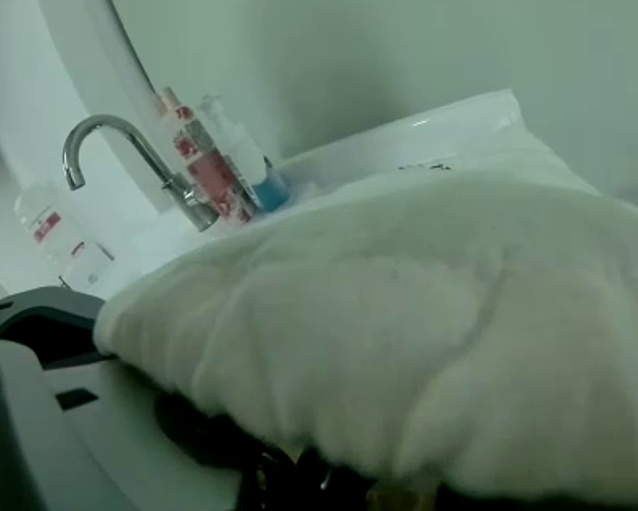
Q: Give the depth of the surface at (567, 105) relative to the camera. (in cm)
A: 23.3
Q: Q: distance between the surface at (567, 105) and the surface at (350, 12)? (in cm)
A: 41.2
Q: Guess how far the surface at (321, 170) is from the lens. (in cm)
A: 32.5
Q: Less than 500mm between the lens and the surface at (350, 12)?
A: yes
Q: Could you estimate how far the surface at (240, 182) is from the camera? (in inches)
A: 12.3
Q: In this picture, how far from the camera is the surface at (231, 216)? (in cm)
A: 36.3
